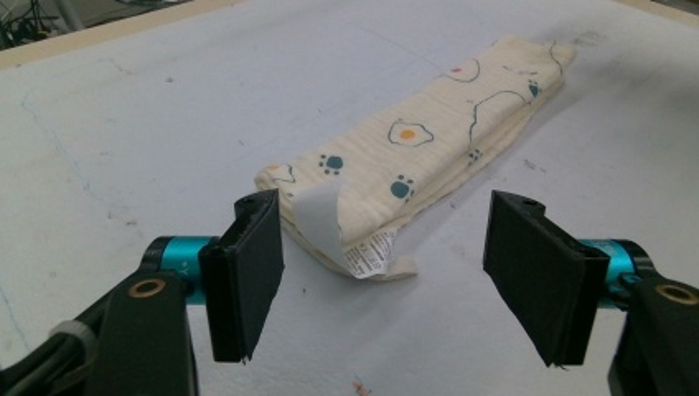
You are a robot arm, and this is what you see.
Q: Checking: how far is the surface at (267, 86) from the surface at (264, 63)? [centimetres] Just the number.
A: 3.6
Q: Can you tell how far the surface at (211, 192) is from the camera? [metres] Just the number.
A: 0.217
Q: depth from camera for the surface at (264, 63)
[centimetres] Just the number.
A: 31.5
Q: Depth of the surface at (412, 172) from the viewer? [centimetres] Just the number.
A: 20.5
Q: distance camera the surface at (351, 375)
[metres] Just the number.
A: 0.156
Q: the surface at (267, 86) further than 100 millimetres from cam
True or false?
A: True.
